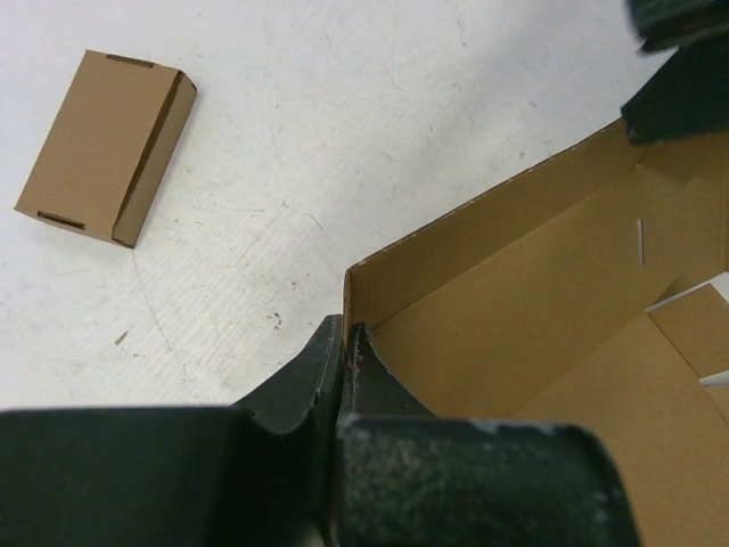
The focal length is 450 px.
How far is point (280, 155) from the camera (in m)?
0.32
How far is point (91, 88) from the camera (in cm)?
32.3
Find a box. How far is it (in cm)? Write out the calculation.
Location: (105, 154)
Edge pixels: (73, 230), (143, 60)
Size in pixels = sqrt((143 - 73)^2 + (230 - 60)^2) = 184 px
True size: about 13.2 cm
Distance from the camera = focal length * true size / size in pixels = 450 * 13.2 / 184 = 32.3 cm
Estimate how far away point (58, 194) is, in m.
0.31
